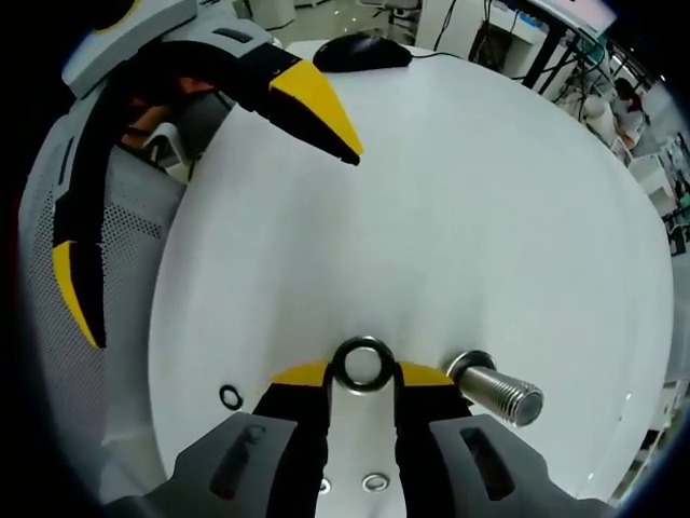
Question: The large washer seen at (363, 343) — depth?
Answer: 12.5 cm

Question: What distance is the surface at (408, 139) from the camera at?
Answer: 15.8 cm

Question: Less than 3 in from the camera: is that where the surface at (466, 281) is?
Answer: no

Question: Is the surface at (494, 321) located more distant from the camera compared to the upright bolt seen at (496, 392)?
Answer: yes

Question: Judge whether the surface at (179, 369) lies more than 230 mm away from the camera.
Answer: no

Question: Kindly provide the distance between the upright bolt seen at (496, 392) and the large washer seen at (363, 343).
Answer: 7.7 cm

